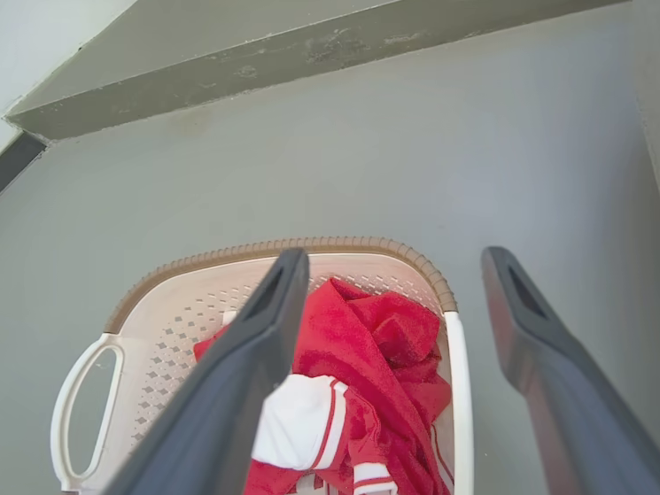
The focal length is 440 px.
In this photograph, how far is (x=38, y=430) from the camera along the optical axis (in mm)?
562

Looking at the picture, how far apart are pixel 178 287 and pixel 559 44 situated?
468 millimetres

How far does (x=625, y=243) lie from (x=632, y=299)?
0.05m

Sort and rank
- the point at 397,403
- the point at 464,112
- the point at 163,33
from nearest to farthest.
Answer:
the point at 397,403, the point at 464,112, the point at 163,33

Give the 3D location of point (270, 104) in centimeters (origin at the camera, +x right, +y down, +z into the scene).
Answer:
(-8.2, -20.0, 60.9)

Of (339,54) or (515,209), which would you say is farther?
(339,54)

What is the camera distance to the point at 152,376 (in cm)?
39.8

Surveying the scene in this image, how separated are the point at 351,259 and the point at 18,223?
695 millimetres

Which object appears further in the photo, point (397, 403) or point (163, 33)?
point (163, 33)

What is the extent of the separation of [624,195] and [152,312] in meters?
0.43

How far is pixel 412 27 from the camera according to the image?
50.5 centimetres

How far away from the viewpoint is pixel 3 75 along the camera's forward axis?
28.43 inches

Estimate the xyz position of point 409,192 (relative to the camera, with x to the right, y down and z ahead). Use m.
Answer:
(0.086, -0.059, 0.457)

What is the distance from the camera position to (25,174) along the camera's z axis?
2.681 feet

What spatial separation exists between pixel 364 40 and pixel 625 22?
0.981 feet

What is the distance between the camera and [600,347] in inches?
12.75

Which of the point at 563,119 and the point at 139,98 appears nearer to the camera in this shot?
the point at 563,119

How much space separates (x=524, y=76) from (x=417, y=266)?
310 mm

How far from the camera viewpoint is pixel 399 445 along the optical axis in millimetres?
293

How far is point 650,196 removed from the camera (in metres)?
0.35

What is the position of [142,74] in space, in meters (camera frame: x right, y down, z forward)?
(-0.270, -0.250, 0.642)

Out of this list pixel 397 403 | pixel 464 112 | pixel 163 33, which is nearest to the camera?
pixel 397 403

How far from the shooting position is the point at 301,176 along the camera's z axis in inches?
20.99
